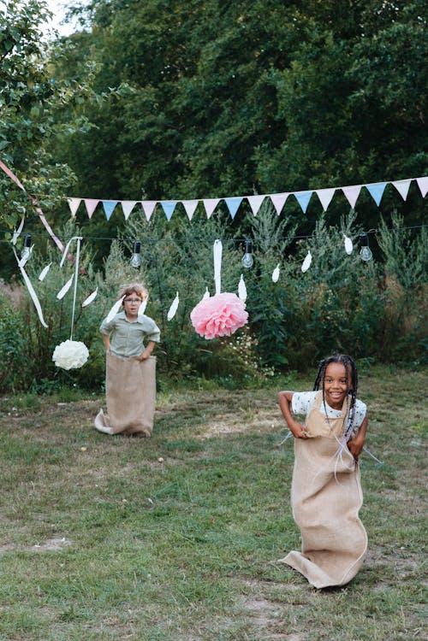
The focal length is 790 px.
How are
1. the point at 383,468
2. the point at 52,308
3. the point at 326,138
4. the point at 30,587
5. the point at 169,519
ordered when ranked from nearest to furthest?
the point at 30,587 → the point at 169,519 → the point at 383,468 → the point at 52,308 → the point at 326,138

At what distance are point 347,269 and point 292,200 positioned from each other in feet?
12.7

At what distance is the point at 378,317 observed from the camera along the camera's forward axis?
11914 millimetres

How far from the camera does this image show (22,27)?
649 cm

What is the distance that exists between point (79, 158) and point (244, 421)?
15546 mm

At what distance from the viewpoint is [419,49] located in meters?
13.1

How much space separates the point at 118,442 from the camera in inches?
293

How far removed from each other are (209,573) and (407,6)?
1247 centimetres

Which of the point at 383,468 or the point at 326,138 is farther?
the point at 326,138

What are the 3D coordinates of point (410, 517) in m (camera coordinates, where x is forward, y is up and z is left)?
(5.23, -1.30, -1.30)

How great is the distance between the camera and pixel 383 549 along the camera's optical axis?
4664mm

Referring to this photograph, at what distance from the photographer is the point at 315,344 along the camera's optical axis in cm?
1155

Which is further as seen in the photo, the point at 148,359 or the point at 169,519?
the point at 148,359

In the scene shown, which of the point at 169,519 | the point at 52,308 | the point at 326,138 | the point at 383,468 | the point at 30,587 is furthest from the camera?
the point at 326,138

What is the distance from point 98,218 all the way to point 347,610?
772 inches

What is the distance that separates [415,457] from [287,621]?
3.61 m

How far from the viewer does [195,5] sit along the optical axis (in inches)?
780

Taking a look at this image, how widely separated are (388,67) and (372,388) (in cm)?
638

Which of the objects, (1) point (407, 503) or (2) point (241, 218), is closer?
(1) point (407, 503)

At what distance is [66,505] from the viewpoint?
18.1ft

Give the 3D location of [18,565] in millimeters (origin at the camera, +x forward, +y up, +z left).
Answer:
(4355, -1348, 1075)

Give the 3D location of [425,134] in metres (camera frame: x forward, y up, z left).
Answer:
(15.38, 3.61, -4.11)

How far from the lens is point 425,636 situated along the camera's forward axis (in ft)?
11.5
